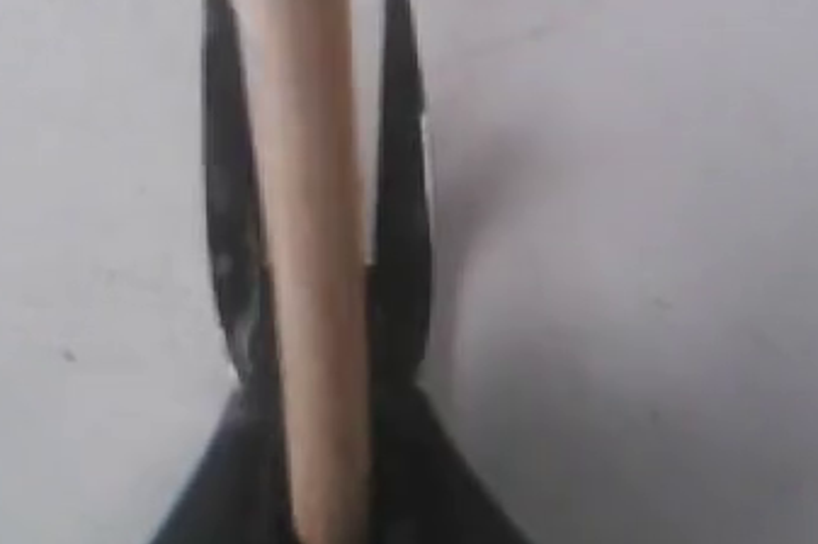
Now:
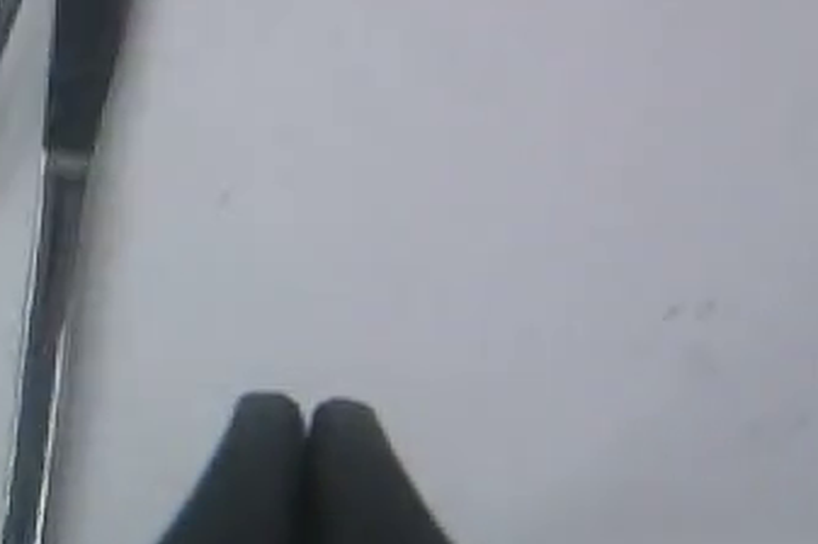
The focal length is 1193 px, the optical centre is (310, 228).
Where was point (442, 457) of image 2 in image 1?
out of view
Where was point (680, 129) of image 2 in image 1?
out of view
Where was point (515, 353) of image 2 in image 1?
out of view
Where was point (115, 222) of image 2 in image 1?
out of view
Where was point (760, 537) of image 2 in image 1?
out of view
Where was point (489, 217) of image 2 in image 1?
out of view
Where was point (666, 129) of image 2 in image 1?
out of view
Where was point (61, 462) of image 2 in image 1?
out of view
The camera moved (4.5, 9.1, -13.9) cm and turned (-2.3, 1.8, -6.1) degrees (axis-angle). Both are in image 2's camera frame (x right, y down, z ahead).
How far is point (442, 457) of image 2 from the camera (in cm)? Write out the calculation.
In image 1: out of view, so can't triangulate
Estimated depth ≈ 28.7 cm
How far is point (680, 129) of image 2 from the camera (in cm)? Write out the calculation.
In image 1: out of view, so can't triangulate
Estimated depth ≈ 27.8 cm
